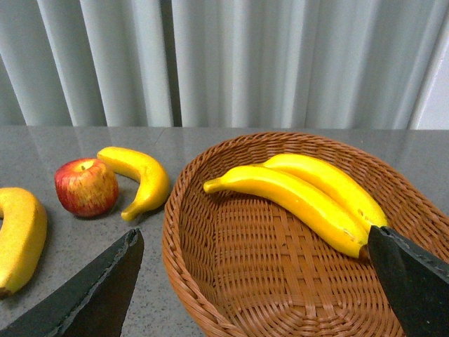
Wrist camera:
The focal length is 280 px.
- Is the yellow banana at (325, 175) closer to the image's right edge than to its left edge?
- yes
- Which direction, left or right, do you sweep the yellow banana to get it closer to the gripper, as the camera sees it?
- left
